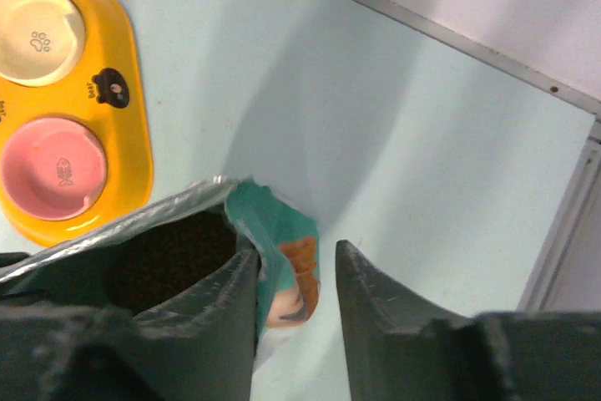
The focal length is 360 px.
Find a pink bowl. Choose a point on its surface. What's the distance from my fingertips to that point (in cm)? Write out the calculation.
Where the fingertips would meet: at (297, 244), depth ~ 14.9 cm
Pink bowl: at (53, 163), depth ~ 46.8 cm
Forward = object depth - fingertip depth = 46.8 - 14.9 = 31.9 cm
Right of the fingertips ~ -32.2 cm
Down from the fingertips ~ -6.7 cm
Straight-line distance = sqrt(forward**2 + right**2 + down**2) = sqrt(31.9**2 + (-32.2)**2 + (-6.7)**2) = 45.8 cm
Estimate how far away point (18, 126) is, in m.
0.445
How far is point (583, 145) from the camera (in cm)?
52.3
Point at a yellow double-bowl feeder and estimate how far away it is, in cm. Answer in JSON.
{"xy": [53, 48], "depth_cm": 46.3}
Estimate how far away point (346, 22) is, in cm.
51.0
